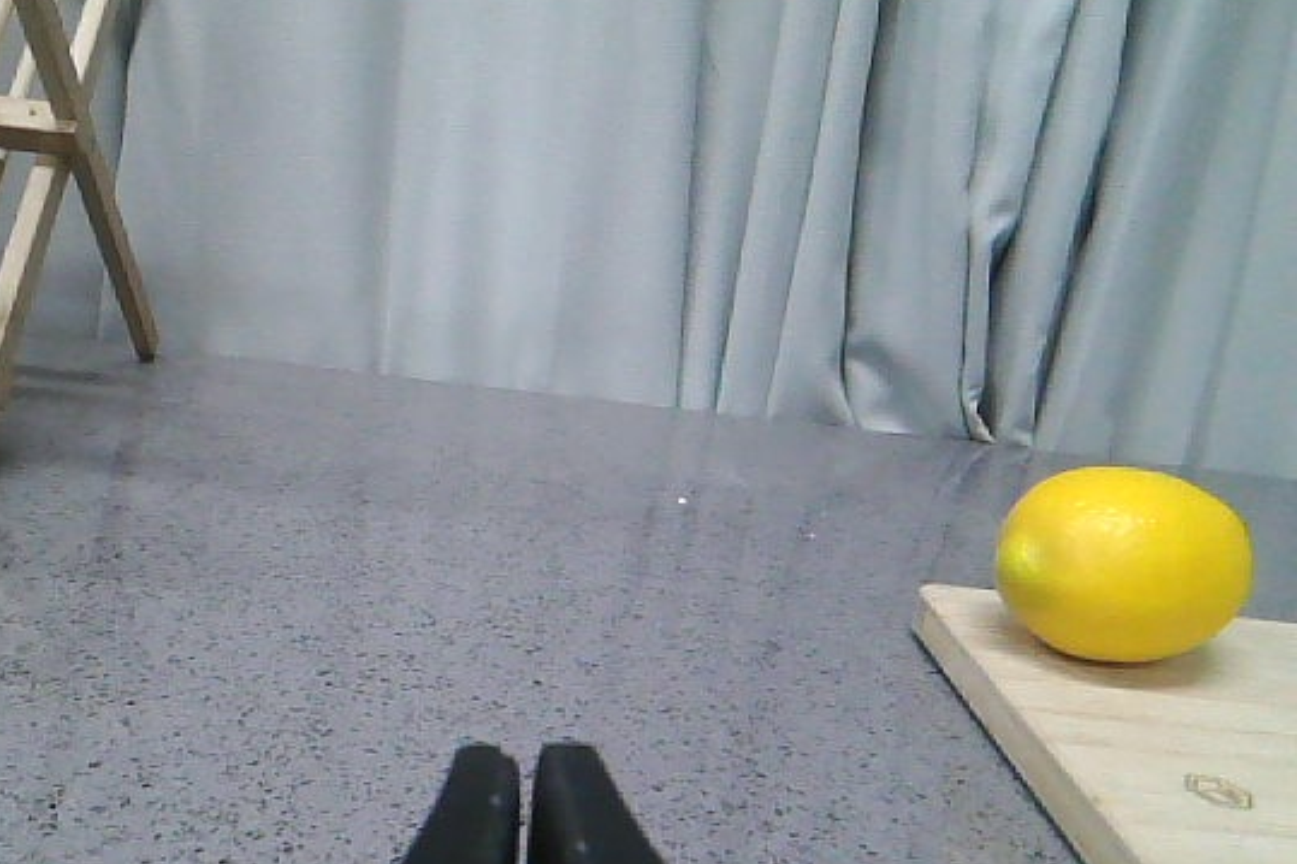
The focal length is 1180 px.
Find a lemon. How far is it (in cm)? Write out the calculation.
Pixel: (1122, 564)
Endpoints: (1124, 468), (1124, 660)
Size in pixels = 660 - 468 = 192 px
True size: about 6.3 cm
Depth = focal length * true size / size in pixels = 1180 * 6.3 / 192 = 38.7 cm
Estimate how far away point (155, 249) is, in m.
0.736
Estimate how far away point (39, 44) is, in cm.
49.4
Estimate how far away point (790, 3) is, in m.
0.690
